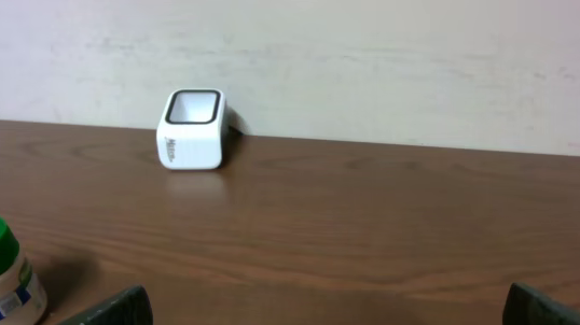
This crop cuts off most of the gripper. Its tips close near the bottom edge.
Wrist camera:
**Question:** Figure out whether the green-lidded jar at pixel 14,297 lies left or right of the hand.
**Answer:** Left, I think.

**Question:** If the hand keeps moving straight where it points, how far until the fingertips are level with the green-lidded jar at pixel 14,297, in cm?
**Answer:** 12.4 cm or so.

